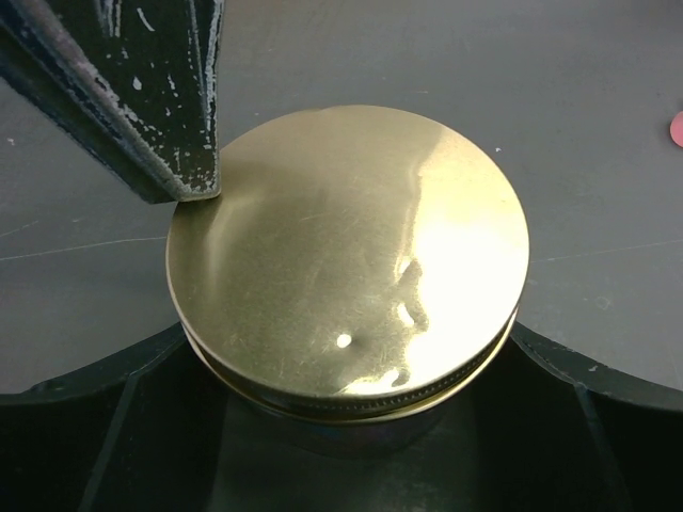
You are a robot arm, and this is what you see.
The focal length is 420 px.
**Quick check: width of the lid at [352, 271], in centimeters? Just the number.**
7.7

